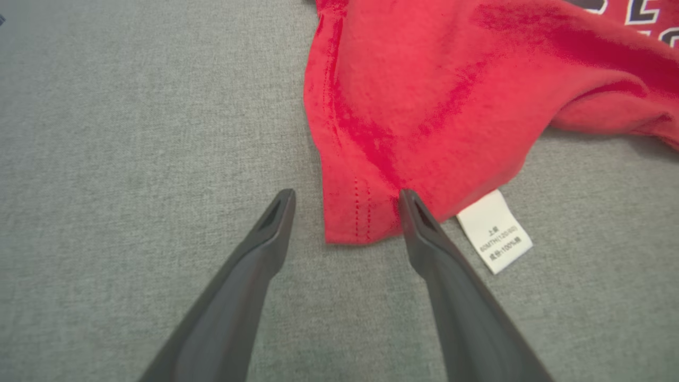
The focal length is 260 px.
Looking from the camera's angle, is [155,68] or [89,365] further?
[155,68]

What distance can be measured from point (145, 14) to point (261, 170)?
0.586 feet

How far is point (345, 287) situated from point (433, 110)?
0.095 metres

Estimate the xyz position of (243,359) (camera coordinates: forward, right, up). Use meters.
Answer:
(0.063, -0.024, -0.044)

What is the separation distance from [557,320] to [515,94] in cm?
11.1

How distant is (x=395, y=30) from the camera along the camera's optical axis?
145 millimetres

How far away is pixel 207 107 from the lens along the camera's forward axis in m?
0.146

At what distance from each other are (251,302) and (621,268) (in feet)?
0.557

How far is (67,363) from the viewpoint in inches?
3.76

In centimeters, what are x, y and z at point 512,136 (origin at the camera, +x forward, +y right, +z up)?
(12.5, 8.5, 2.3)

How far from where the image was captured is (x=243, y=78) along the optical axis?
15.6 centimetres

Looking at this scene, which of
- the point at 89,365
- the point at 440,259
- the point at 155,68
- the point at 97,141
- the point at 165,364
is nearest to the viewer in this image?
the point at 165,364

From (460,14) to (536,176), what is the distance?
0.099 metres

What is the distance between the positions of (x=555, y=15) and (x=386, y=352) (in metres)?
0.197

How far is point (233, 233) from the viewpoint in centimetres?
11.7

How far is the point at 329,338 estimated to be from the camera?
0.104 m

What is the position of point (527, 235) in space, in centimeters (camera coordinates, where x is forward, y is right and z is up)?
(12.1, 9.0, -2.5)

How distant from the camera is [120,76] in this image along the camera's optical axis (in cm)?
15.9

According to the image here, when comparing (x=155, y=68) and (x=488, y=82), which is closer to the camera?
(x=488, y=82)

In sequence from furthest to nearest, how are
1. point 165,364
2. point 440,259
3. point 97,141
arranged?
point 97,141 > point 440,259 > point 165,364

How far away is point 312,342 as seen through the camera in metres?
0.104

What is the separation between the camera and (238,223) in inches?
4.69

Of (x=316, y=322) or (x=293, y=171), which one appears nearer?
(x=316, y=322)
